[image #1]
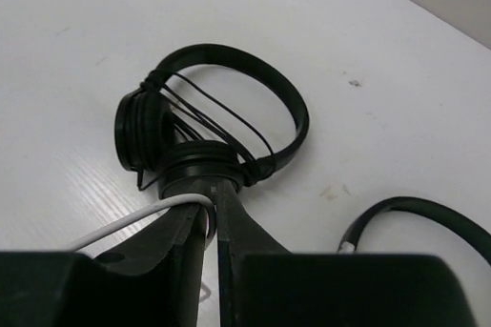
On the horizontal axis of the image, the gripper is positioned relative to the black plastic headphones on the right.
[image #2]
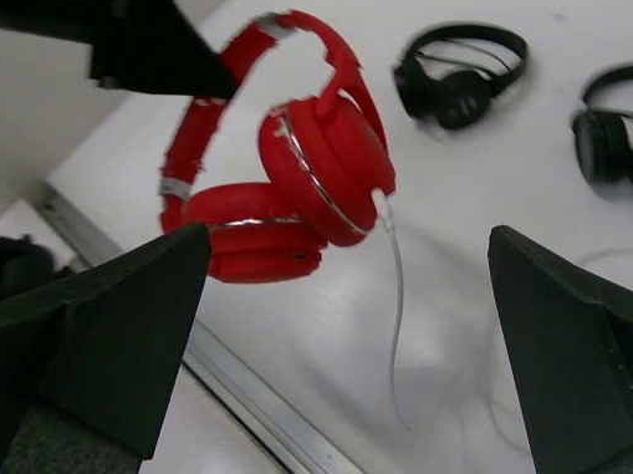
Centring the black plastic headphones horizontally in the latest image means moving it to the left.
